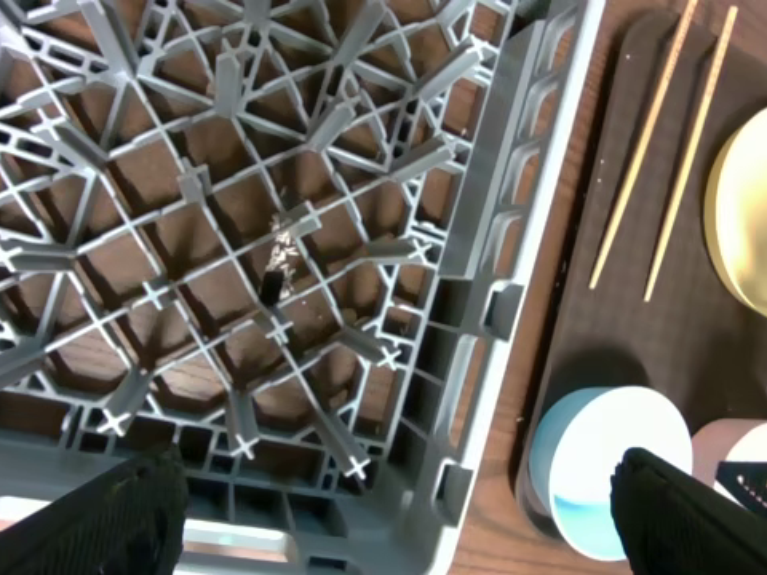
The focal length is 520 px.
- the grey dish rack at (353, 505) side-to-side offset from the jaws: Left 2.9 cm
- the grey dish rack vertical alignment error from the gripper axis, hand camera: Down 18.4 cm
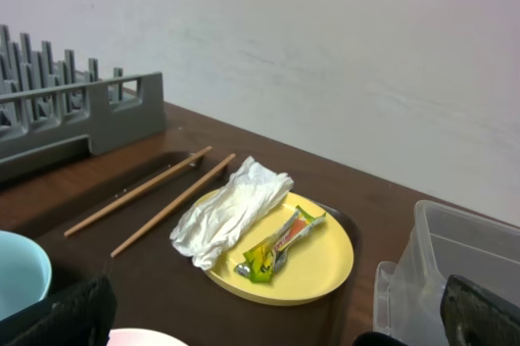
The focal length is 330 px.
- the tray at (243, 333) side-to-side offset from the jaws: Left 2.6 cm
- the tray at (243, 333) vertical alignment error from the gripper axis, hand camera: Down 15.4 cm
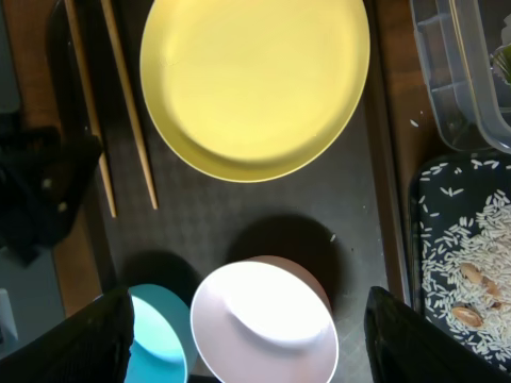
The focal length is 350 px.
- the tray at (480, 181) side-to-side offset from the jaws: Right 16.0 cm
